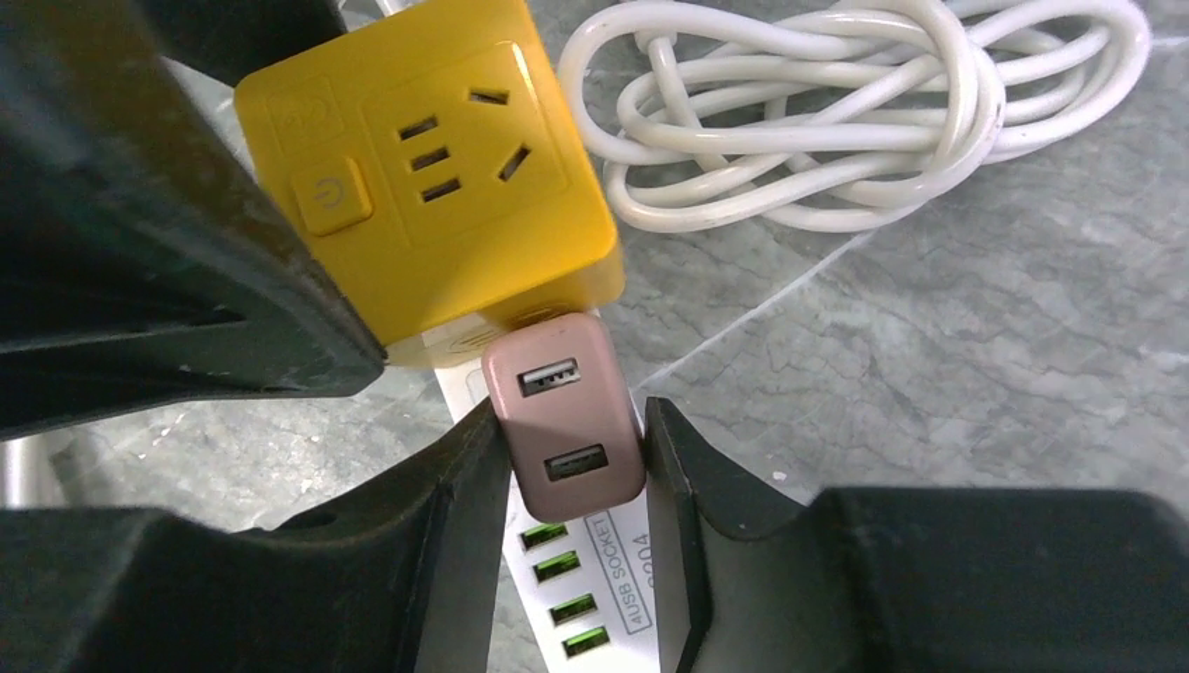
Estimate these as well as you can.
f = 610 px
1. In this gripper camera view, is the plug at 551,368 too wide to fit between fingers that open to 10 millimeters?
Yes
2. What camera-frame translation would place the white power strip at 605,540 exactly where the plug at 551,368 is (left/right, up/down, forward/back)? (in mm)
Left: 11 millimeters, then up: 51 millimeters, then back: 48 millimeters
